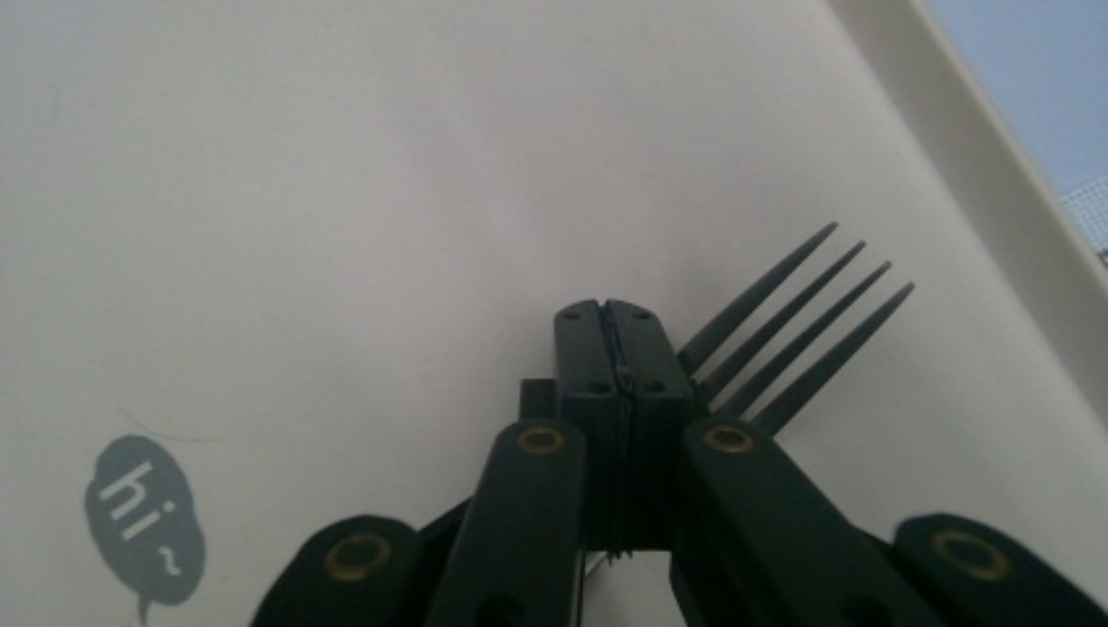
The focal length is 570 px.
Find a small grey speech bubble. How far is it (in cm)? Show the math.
Pixel: (139, 510)
Opposite edges: (98, 547), (191, 501)
Apparent span = √((191 − 98)² + (547 − 501)²) = 104 px
True span ≈ 1.8 cm
Depth = focal length × true span / apparent span = 570 × 1.8 / 104 = 9.9 cm
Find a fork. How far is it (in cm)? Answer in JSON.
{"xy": [709, 335], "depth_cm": 9.3}
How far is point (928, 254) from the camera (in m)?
0.121
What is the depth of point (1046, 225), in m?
0.111
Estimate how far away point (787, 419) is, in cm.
10.5
